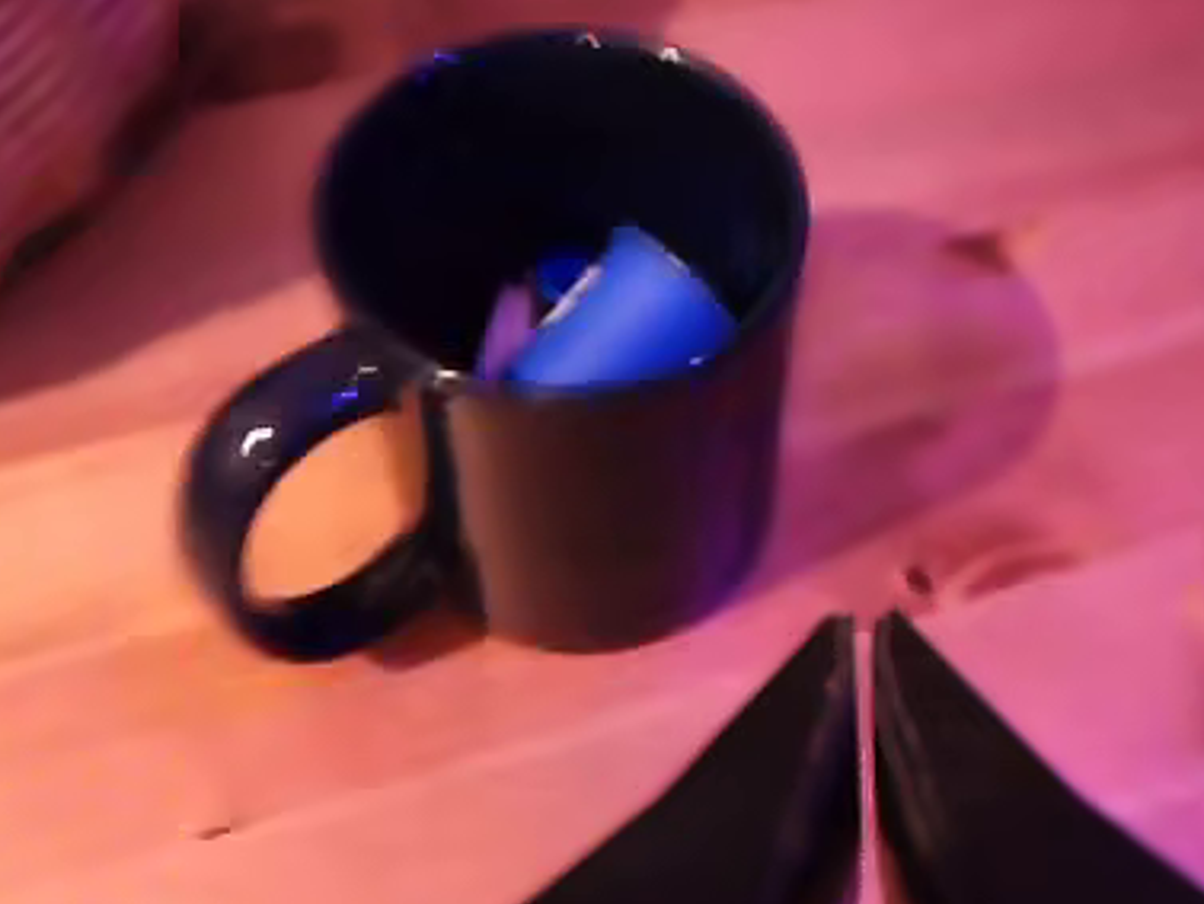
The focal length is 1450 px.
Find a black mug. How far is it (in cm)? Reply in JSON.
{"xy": [589, 512], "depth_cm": 24.5}
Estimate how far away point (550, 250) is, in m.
0.298
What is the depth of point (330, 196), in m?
0.239
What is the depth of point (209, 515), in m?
0.231
